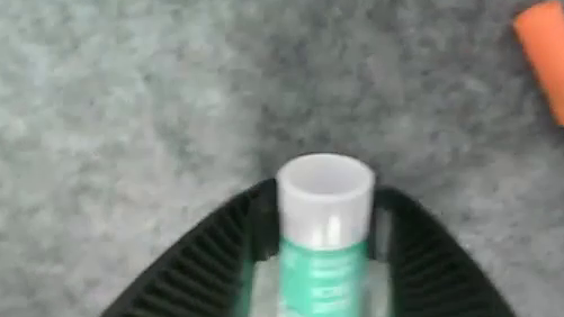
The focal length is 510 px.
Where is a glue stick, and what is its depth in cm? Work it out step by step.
Pixel: (324, 188)
Edge pixels: (280, 269), (365, 269)
Apparent size = 365 - 280 = 85 px
True size ≈ 1.9 cm
Depth = focal length · true size / apparent size = 510 · 1.9 / 85 = 11.4 cm
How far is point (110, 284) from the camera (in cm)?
13.7
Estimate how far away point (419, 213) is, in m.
0.11
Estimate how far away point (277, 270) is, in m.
0.13
